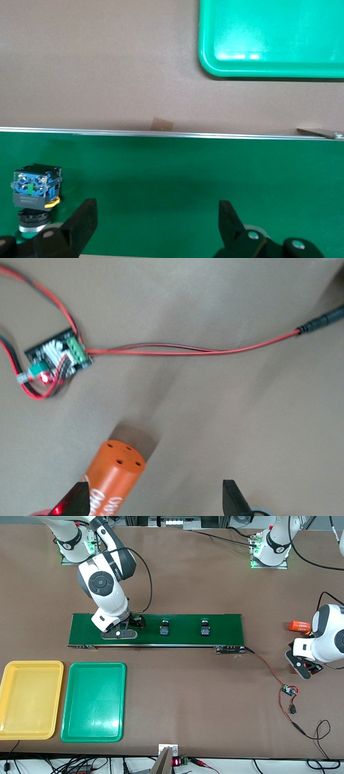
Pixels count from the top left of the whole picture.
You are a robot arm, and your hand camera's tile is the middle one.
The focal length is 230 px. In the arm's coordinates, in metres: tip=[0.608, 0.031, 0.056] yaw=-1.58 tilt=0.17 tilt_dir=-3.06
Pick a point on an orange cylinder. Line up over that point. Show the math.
Orange cylinder: pixel (111, 483)
Going straight down, the gripper lands at: (160, 445)
Gap right in the image ≈ -0.040 m
Gap up in the image ≈ -0.013 m
Image right, in the arm's axes = (cos(yaw), sin(yaw)) = (cos(-1.58), sin(-1.58)) = (-0.009, -1.000)
Image up, in the arm's axes = (-sin(yaw), cos(yaw)) = (1.000, -0.009)
Move = gap right * image right + gap up * image up = -0.040 * (-0.009, -1.000) + (-0.013) * (1.000, -0.009) = (-0.013, 0.040) m
New position = tip + move = (0.608, 0.031) + (-0.013, 0.040) = (0.595, 0.071) m
Distance to move = sqrt((-0.013)^2 + 0.040^2) = 0.042 m
Lined up already (within 0.02 m)? 0.042 >= 0.02, so no
